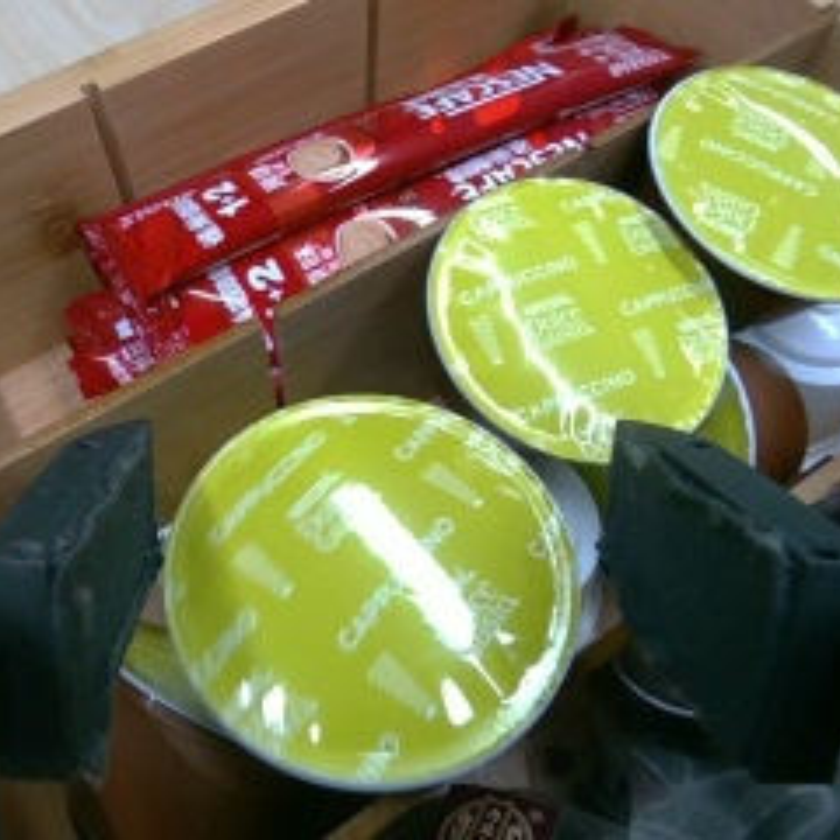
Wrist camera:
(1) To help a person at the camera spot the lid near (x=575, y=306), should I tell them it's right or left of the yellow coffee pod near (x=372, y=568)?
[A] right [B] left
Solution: A
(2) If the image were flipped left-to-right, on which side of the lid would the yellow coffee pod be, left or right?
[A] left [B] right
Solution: B
